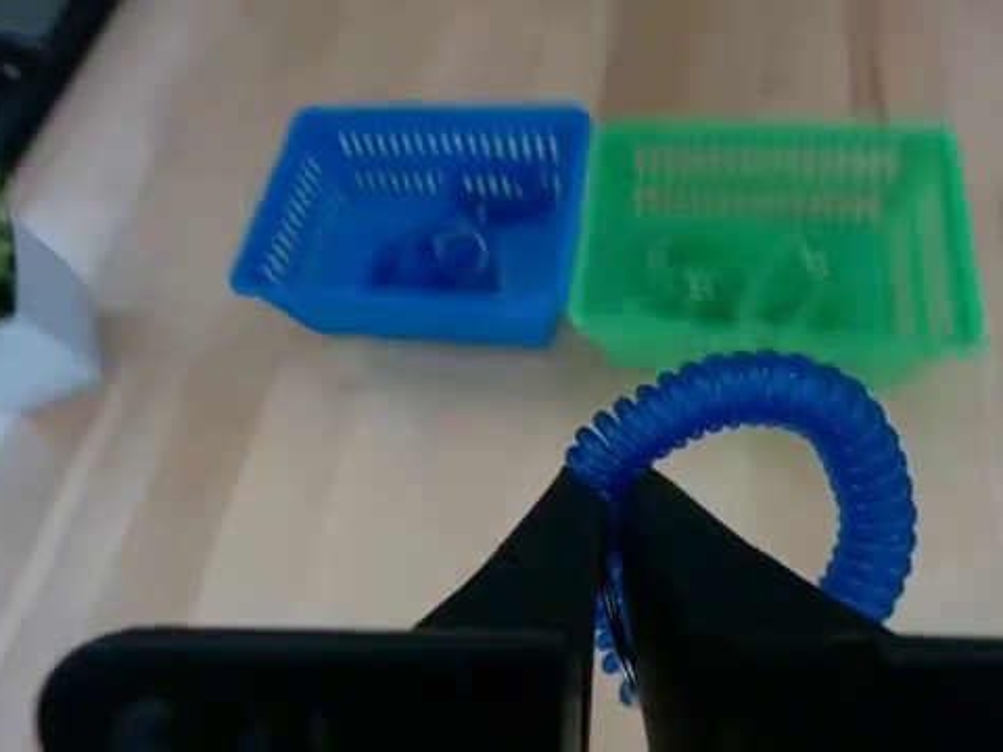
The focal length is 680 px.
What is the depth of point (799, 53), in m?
0.391
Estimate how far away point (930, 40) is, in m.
0.381
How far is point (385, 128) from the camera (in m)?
0.342
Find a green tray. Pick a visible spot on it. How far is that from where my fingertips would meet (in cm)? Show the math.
Where the fingertips would meet: pixel (591, 501), depth ≈ 11.0 cm
Green tray: pixel (780, 241), depth ≈ 33.2 cm
Forward = object depth - fingertip depth = 33.2 - 11.0 = 22.2 cm
Right of the fingertips ≈ 11.4 cm
Down from the fingertips ≈ -8.9 cm
Total distance = √(forward² + right² + down²) = √(22.2² + 11.4² + (-8.9)²) = 26.5 cm
